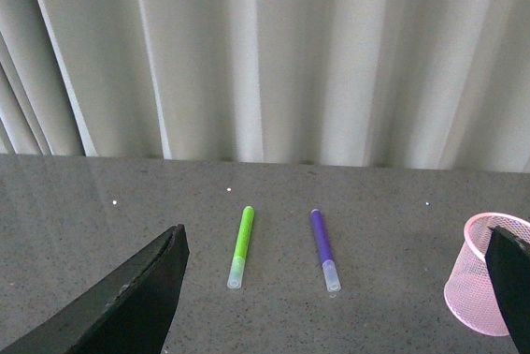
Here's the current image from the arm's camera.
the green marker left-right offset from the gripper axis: 0.082 m to the left
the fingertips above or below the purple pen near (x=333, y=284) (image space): above
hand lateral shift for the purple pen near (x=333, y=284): 0.031 m to the right
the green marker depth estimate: 0.434 m
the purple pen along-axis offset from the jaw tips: 0.228 m
